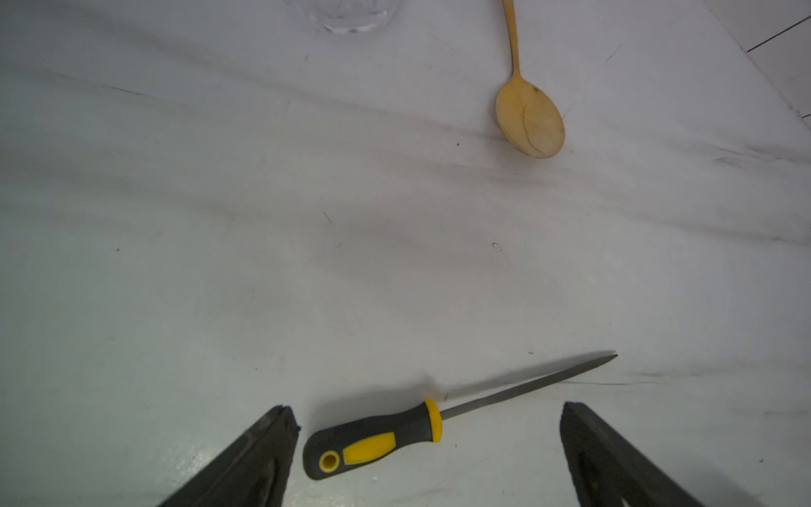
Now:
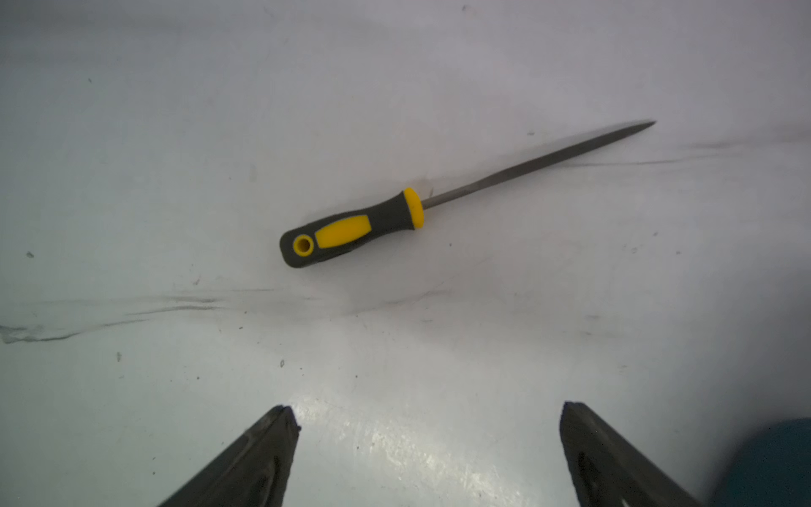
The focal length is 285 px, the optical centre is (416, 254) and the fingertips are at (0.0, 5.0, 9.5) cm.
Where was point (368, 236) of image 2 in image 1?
[391, 451]
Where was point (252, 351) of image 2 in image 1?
out of view
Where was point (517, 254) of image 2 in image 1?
[509, 457]
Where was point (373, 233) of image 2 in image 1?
[396, 447]
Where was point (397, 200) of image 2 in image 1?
[420, 412]
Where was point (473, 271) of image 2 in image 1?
[472, 471]
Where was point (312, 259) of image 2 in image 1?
[335, 473]
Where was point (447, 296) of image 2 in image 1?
[447, 494]
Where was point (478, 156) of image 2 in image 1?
[488, 370]
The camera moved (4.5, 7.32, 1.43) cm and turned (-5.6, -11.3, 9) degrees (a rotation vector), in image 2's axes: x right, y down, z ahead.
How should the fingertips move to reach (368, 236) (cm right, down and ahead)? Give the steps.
In image 1: (391, 451)
Lens distortion: small
With the camera's turn undone = (391, 451) rotated by (5.6, 11.3, -9) degrees = (475, 412)
Disparity in y = 412 - 236 = 176 px
Pixels from centre = 412 - 254 = 158 px
Depth = (focal length × move down - pixels from centre × move ahead) / disparity = (285 × 7.32 - 158 × 1.43) / 176 = (2086.2 - 225.94) / 176 = 1860.26 / 176 = 10.6 cm
Right of the camera = (x - centre x) × depth / focal length = (368 - 416) × 10.6 / 285 = -1.8 cm
Down from the camera = (y - centre y) × depth / focal length = (236 - 254) × 10.6 / 285 = -0.7 cm
From the fingertips = (right, down, depth) - fingertips = (-1.8, -0.7, 10.6) - (0.0, 5.0, 9.5) = (-1.8, -5.7, 1.1) cm
Would closing now pinch that exact spot? no
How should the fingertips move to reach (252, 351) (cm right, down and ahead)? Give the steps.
In image 1: out of view, so can't triangulate
Depth by eye ≈ 12.7 cm
Right of the camera ≈ -7.4 cm
Down from the camera ≈ 4.1 cm
From the fingertips = (right, down, depth) - fingertips = (-7.4, 4.1, 12.7) - (0.0, 5.0, 9.5) = (-7.4, -0.9, 3.2) cm
Would closing now pinch that exact spot? no
